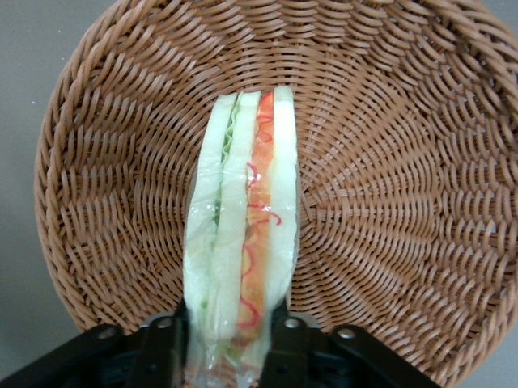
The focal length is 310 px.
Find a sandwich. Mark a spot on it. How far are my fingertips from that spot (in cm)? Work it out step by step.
Where the fingertips would meet: at (237, 298), depth ≈ 16.3 cm
Sandwich: at (242, 219), depth ≈ 13.6 cm
Ahead = object depth - fingertip depth = 13.6 - 16.3 = -2.7 cm
Right of the fingertips ≈ 0.4 cm
Down from the fingertips ≈ -4.3 cm
Total distance = sqrt(ahead^2 + right^2 + down^2) = sqrt((-2.7)^2 + 0.4^2 + (-4.3)^2) = 5.1 cm
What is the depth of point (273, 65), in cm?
20.1
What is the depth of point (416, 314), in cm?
21.6
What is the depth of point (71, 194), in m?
0.190
